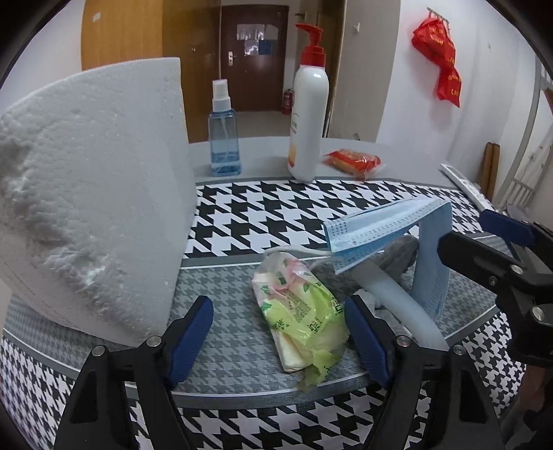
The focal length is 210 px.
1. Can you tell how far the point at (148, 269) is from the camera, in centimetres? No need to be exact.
11 centimetres
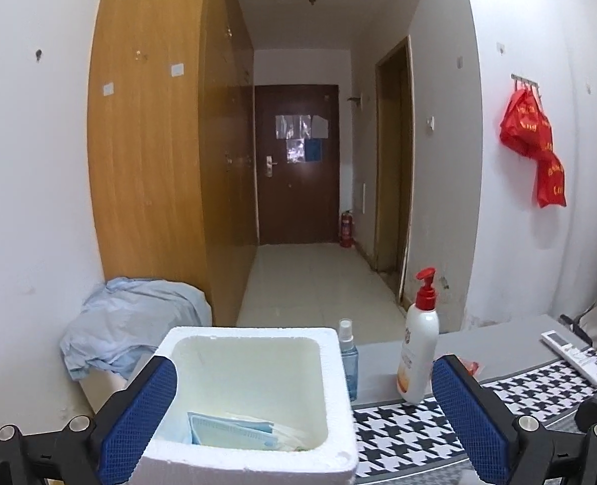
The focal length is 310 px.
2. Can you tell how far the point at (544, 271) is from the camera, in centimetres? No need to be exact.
136 centimetres
